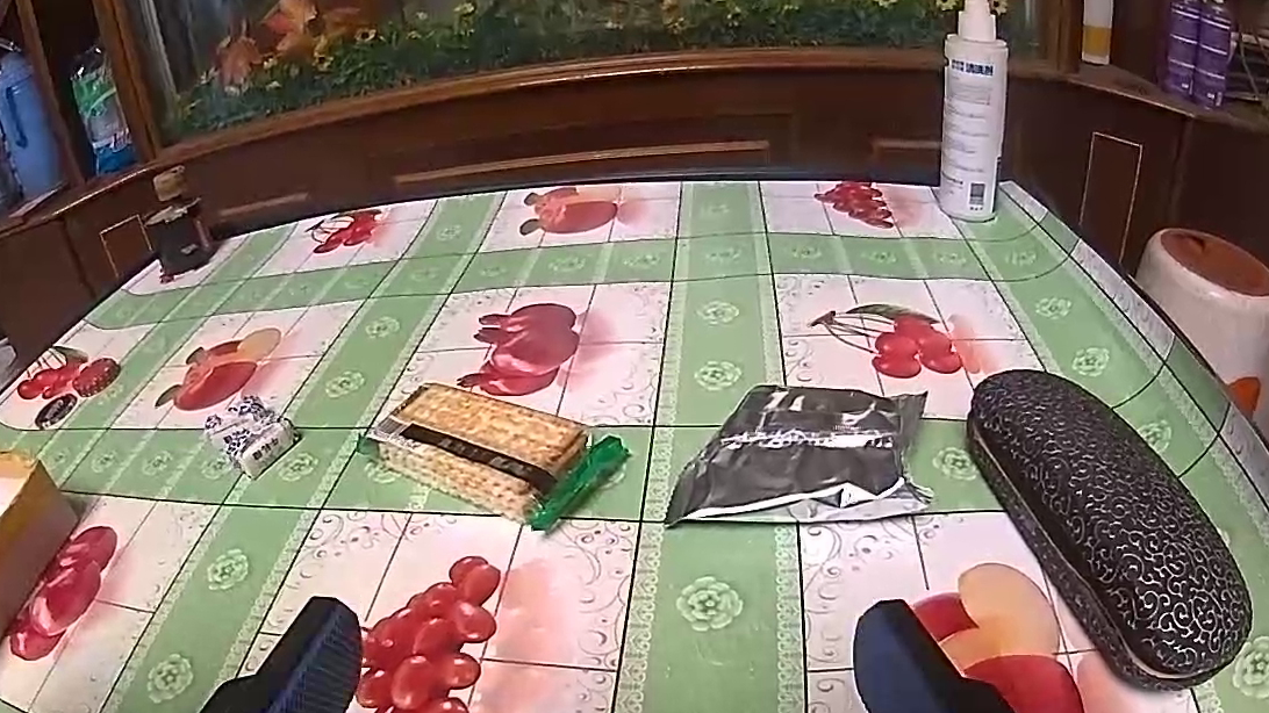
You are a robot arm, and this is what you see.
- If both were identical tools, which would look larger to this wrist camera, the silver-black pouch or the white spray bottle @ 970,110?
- the silver-black pouch
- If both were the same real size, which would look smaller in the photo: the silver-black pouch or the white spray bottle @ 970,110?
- the white spray bottle
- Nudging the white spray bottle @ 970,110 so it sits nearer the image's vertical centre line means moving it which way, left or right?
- left
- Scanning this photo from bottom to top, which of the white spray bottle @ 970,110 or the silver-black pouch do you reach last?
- the white spray bottle
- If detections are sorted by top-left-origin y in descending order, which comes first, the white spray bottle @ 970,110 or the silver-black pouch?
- the silver-black pouch
